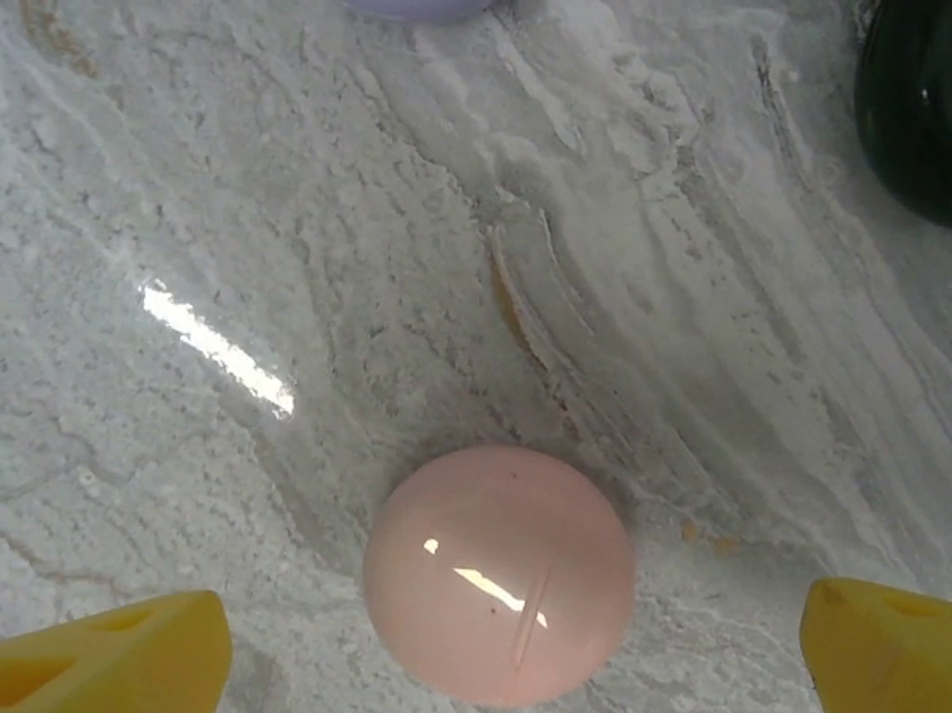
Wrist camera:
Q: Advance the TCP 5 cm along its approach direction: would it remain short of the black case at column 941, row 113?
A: No.
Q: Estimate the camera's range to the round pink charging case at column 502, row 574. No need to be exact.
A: It's about 10 cm away.
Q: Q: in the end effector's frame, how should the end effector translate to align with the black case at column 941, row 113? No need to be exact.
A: Needs 6 cm to the right and 7 cm up to point at the black case at column 941, row 113.
